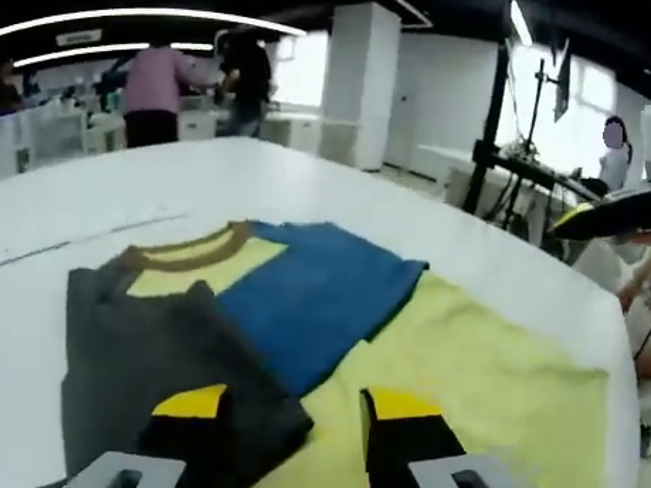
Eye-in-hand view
Query: What is the distance between the camera and the brown collar at (183,248)?
Result: Depth: 27.3 centimeters.
Query: What is the distance between the camera and the blue sleeve at (311,291)?
Result: The blue sleeve at (311,291) sits about 24.3 centimeters away.
Query: Which is closer to where the photo was taken from, pixel (494,248) or the grey sleeve at (148,355)?
Result: It looks like the grey sleeve at (148,355) is nearer.
Query: Distance from camera: which is greater, pixel (111,63) or pixel (230,283)?
Result: Pixel (111,63) is the farther one.
Query: Checking: how far is pixel (463,68) from my camera right now?
Result: I'd say 382.8 centimeters.
Query: is pixel (492,451) further away than 6 centimeters from cam
True or false?
Result: True
